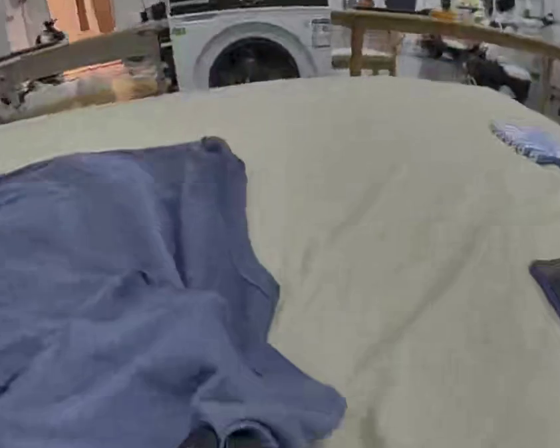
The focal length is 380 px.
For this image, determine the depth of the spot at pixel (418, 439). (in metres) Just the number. 0.18
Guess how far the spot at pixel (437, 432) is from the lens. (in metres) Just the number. 0.18
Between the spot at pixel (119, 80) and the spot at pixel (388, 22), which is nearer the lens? spot at pixel (388, 22)
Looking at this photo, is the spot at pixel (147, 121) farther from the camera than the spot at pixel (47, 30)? nope
